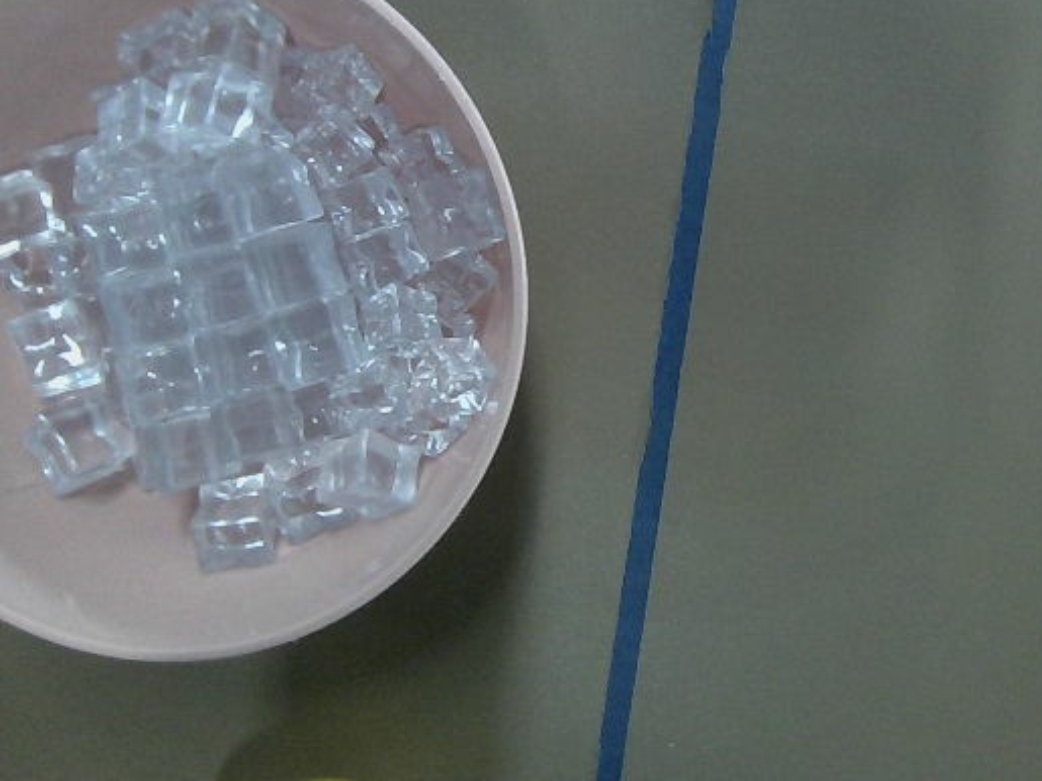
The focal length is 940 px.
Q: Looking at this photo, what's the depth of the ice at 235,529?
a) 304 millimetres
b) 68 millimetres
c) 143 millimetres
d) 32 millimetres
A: a
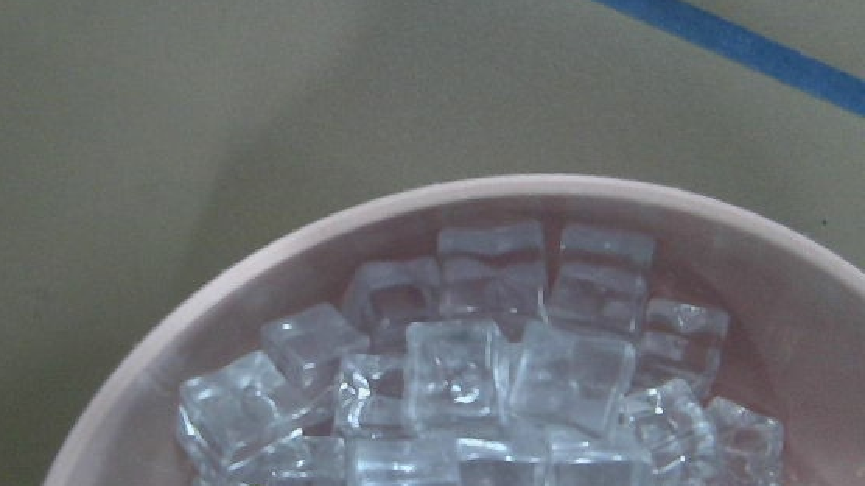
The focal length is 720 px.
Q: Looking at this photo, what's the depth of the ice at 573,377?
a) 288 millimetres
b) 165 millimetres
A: b
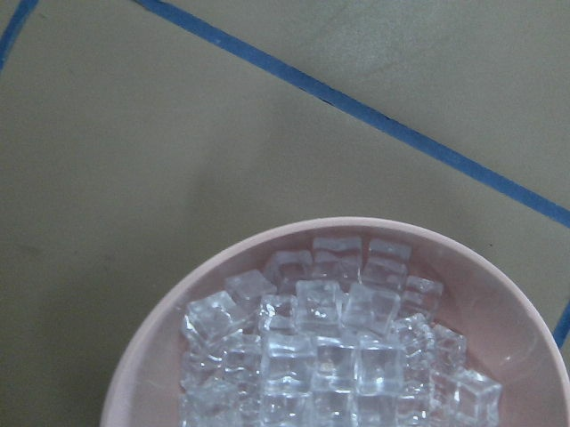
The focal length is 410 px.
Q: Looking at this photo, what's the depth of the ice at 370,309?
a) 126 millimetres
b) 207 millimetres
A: b
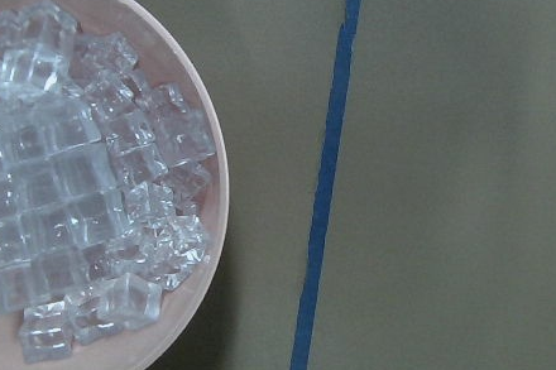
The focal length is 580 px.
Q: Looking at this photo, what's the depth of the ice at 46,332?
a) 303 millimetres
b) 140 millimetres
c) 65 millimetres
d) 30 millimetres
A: a
